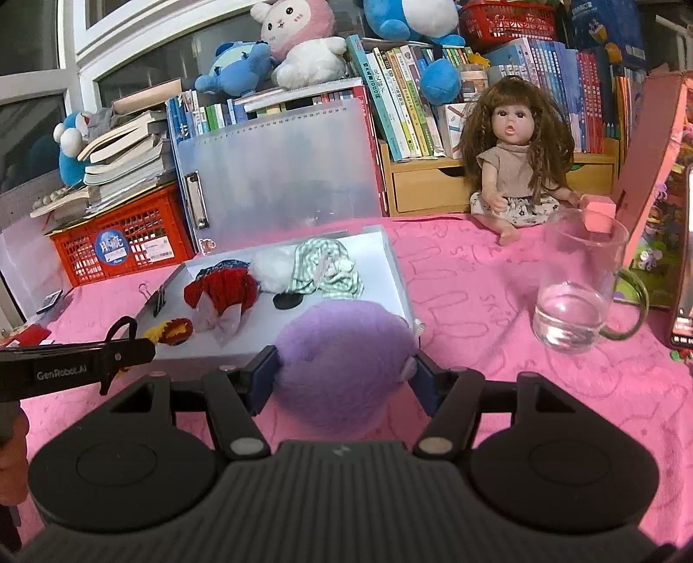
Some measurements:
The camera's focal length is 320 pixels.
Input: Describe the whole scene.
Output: A table with a pink cover holds a white tray of small cloth items, a clear mug with some liquid in it and a long-haired doll. Behind them are rows of books, red baskets and several plush toys in front of windows. In the foreground, a black two-sided gripper has a fuzzy purple object between its jaws, and part of a hand and a black device show at the left edge.
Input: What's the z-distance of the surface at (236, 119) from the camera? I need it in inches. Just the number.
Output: 19.3
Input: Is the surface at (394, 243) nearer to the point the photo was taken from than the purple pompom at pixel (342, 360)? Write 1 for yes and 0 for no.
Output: 0
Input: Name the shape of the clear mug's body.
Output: Roughly cylindrical
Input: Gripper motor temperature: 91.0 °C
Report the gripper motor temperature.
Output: The gripper motor temperature is 91.0 °C.
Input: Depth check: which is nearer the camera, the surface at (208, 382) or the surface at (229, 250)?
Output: surface at (208, 382)
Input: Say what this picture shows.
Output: A black gripper holds a fluffy purple object over a table with a pink cover, with a white tray, a doll, a glass mug, books and plush toys beyond it.
